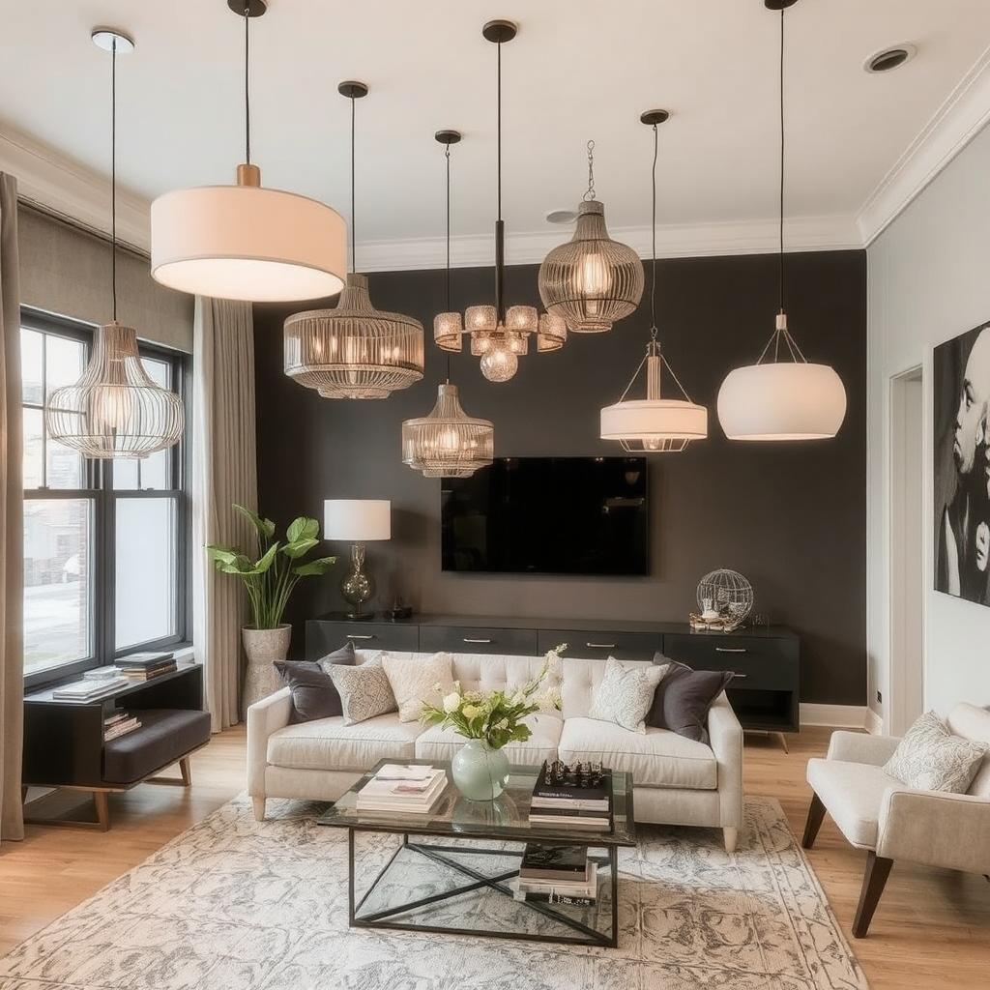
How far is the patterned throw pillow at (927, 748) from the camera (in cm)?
293.2
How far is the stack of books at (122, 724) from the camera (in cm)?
395.1
